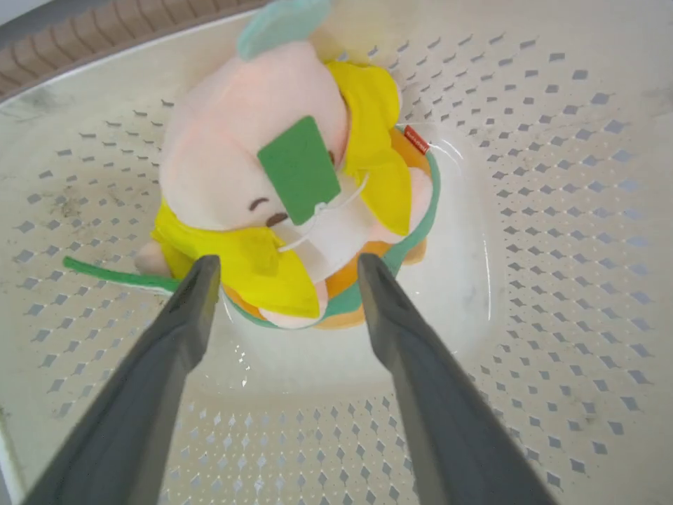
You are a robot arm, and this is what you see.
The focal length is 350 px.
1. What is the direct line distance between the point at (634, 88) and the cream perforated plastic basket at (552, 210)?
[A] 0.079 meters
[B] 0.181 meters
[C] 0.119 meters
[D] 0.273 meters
A
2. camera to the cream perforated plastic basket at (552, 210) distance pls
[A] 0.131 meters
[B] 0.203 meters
B
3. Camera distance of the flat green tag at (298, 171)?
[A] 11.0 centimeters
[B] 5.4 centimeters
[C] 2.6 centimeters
A
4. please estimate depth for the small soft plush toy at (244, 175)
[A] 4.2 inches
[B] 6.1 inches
A
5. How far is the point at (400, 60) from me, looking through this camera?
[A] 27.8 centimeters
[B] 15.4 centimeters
B
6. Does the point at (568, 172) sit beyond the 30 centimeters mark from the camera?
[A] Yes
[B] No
B
